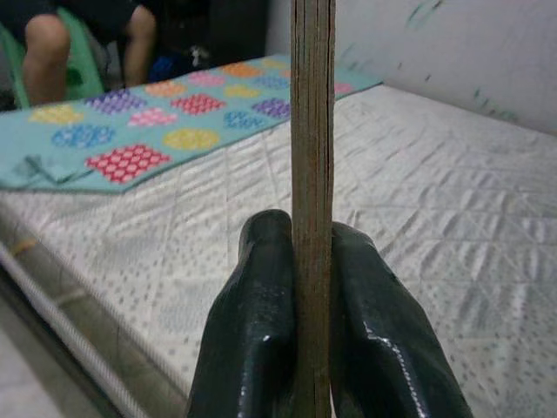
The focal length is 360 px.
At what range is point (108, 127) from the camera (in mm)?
899

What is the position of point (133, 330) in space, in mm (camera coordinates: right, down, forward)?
(-187, 153, 444)

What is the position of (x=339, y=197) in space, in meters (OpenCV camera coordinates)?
(0.120, -0.025, 0.733)

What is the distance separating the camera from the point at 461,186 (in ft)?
2.72

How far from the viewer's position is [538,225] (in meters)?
0.73

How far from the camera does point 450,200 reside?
772mm

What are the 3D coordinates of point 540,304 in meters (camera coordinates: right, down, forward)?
(0.405, 0.148, 0.551)

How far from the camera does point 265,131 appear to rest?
38.08 inches

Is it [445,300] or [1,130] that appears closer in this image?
[445,300]

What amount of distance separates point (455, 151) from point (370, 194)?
407 mm

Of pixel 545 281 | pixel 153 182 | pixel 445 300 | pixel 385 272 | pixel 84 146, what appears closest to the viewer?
pixel 385 272

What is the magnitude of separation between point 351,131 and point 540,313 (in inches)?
25.52

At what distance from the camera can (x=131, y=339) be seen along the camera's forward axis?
1.430ft

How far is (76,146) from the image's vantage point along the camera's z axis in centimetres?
80.0

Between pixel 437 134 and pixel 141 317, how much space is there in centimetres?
98.5

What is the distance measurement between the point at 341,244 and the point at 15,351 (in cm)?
106.1

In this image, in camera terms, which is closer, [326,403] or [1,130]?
[326,403]

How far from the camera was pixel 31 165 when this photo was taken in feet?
2.23

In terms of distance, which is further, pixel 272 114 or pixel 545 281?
pixel 272 114

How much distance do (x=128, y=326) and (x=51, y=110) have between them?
0.78 m

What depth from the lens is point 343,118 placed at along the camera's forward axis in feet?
3.62

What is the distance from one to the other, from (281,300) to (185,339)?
423 millimetres

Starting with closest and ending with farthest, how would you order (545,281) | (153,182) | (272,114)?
(545,281), (153,182), (272,114)
